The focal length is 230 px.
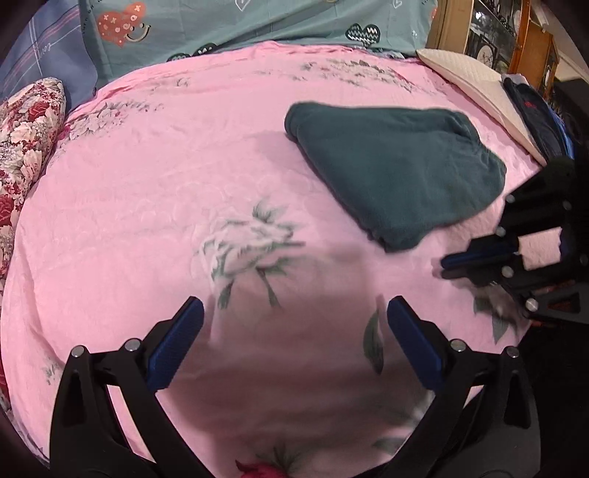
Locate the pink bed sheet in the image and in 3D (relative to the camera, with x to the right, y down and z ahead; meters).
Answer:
(183, 183), at (-0.106, -0.047, 0.195)

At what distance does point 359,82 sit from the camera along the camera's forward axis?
37.3 cm

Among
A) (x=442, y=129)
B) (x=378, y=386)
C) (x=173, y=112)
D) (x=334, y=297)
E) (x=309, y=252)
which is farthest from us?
(x=173, y=112)

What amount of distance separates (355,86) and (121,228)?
1.413 feet

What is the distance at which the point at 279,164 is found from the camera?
210mm

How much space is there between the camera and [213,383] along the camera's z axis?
0.097 metres

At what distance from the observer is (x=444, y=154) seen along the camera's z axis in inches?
7.33

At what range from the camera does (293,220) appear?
0.552ft

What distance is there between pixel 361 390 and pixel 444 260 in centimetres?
9.7

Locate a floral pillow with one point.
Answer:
[22, 146]

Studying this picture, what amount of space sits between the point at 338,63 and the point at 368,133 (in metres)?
0.423

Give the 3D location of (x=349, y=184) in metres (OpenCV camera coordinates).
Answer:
(0.041, -0.037, 0.165)

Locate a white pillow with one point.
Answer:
(475,88)

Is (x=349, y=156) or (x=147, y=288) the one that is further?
(x=349, y=156)

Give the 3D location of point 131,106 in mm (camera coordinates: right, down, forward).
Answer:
(-327, -256, 312)

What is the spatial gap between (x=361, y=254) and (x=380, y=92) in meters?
0.369

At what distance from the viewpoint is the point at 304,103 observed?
0.210 meters

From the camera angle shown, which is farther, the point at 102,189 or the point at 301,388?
the point at 102,189

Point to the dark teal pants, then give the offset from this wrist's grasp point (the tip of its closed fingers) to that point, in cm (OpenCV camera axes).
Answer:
(398, 172), offset (8.2, -8.3, 3.2)

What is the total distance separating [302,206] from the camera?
0.176 meters

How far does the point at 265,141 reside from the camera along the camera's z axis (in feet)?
0.766
